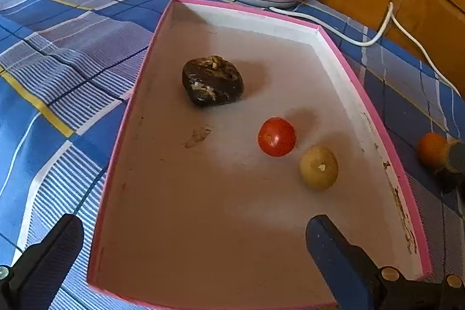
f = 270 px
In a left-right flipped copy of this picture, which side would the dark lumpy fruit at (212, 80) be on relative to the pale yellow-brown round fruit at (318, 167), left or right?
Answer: right
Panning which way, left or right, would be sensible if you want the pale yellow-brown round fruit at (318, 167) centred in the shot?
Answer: right
